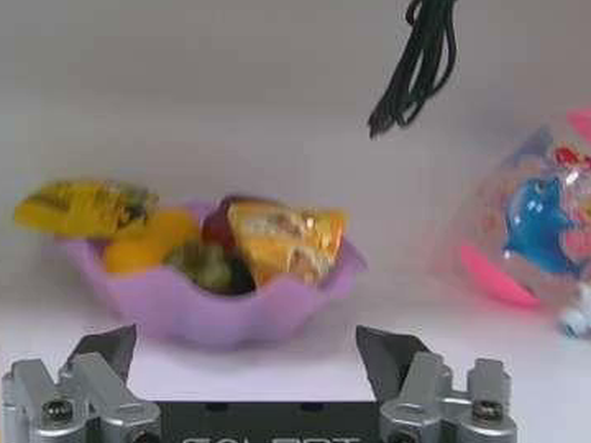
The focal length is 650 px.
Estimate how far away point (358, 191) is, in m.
0.591
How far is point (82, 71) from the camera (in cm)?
51.7
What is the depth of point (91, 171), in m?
0.536
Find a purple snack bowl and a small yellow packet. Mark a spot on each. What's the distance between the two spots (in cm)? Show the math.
Purple snack bowl: pixel (156, 299), depth ≈ 37.8 cm
Small yellow packet: pixel (66, 209), depth ≈ 44.6 cm
Difference across the image ≈ 8.6 cm
Depth difference = 44.6 − 37.8 = 6.8 cm
Distance = √(difference across the image² + depth difference²) = √(8.6² + 6.8²) = 11.0 cm
